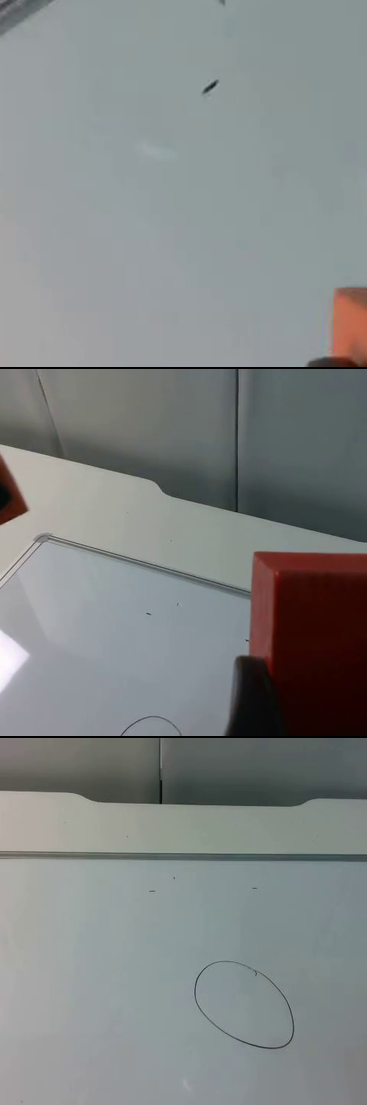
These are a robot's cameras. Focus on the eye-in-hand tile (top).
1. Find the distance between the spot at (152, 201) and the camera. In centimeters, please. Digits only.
40.9
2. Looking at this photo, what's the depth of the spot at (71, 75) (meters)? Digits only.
0.415
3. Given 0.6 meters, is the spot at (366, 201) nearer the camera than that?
Yes.
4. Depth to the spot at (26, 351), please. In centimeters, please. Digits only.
39.9
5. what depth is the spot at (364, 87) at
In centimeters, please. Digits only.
42.0
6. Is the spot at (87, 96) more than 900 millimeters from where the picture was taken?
No.
